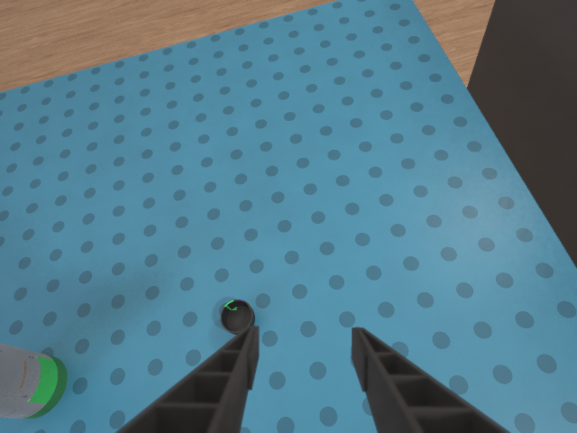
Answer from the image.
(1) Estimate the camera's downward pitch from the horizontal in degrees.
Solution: Approximately 61°
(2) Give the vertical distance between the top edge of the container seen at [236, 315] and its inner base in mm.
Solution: Approximately 15 mm
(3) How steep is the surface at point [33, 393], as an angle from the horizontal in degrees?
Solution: Approximately 90°
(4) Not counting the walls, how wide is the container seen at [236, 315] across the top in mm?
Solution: Approximately 30 mm
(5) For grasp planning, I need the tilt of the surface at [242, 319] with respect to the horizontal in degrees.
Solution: Approximately 0°
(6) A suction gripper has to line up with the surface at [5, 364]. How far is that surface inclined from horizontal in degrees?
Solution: Approximately 90°
